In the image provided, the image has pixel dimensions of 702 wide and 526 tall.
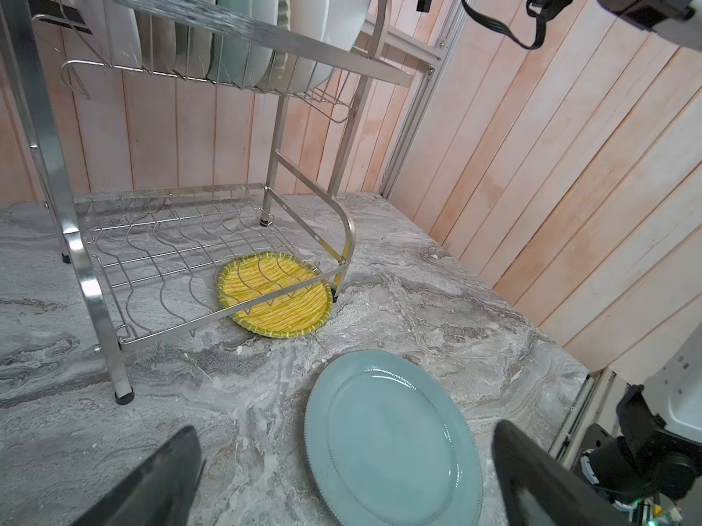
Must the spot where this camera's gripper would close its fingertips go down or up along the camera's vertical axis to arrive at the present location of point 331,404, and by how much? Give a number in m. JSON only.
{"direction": "down", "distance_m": 0.110}

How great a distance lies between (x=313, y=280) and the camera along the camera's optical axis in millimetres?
407

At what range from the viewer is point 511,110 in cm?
73.3

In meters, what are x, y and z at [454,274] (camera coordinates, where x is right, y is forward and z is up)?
(0.256, 0.737, -0.029)

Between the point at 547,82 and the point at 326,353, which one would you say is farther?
the point at 547,82

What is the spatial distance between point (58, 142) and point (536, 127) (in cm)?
83.4

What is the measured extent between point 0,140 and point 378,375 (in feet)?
2.080

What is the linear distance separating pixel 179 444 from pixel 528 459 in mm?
94

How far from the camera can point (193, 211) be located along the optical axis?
1.889 ft

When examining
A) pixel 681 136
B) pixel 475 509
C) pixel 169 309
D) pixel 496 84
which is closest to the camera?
pixel 475 509

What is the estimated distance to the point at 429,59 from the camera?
78.3 centimetres

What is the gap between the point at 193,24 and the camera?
169mm

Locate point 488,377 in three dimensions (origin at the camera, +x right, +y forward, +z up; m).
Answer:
(0.235, 0.505, -0.185)

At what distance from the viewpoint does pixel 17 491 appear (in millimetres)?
226

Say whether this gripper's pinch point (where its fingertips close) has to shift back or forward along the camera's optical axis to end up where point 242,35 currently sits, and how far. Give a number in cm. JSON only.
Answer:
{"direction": "forward", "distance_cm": 9.7}

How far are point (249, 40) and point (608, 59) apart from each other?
0.745m

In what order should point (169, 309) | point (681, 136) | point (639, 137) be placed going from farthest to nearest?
point (639, 137) → point (681, 136) → point (169, 309)

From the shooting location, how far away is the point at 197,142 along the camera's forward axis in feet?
1.936

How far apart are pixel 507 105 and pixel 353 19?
62.6 centimetres

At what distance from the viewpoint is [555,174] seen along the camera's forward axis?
68.7cm

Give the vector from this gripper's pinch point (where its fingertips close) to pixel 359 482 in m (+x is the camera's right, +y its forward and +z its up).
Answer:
(0.012, 0.217, -0.166)

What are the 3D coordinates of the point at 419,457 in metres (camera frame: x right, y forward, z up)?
(0.083, 0.355, -0.223)

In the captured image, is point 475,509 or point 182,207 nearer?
point 475,509

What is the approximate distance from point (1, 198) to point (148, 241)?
22.5cm

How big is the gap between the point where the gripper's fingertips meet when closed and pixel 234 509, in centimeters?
25.6

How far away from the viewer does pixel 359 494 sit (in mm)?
300

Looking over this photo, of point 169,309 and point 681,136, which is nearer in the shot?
point 169,309
